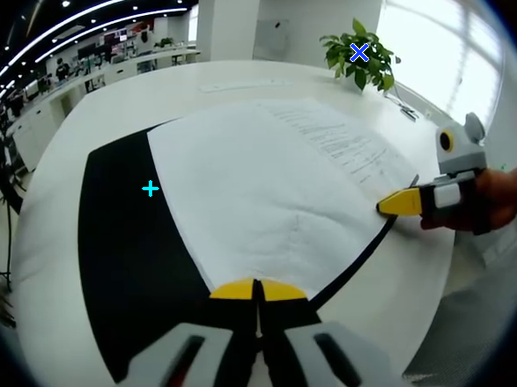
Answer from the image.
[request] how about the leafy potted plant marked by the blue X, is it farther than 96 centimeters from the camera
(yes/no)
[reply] No
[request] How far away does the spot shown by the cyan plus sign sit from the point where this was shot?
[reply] 17.0 centimeters
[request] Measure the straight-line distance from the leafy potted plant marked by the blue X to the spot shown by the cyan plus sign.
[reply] 93.0 centimeters
